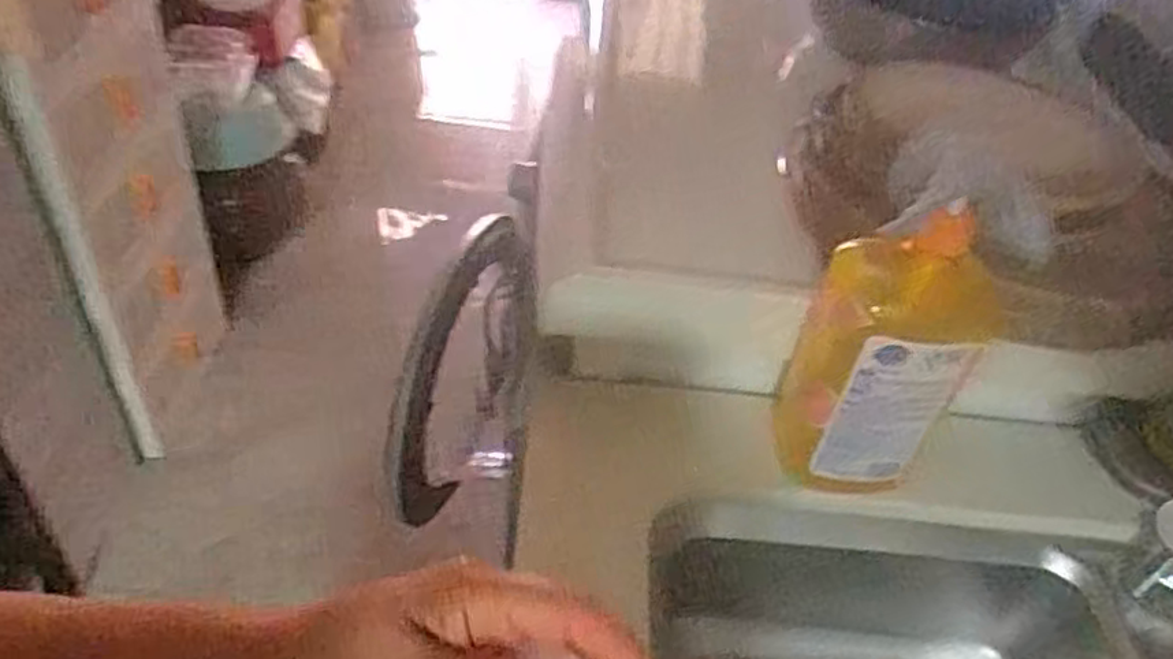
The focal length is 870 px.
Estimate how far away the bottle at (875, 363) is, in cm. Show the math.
Opposite edges: (972, 206), (788, 475)
Real size ≈ 23.8 cm
Size in pixels = √((972 − 788)² + (475 − 206)²) = 326 px
Distance from the camera = focal length × real size / size in pixels = 870 × 23.8 / 326 = 63.5 cm
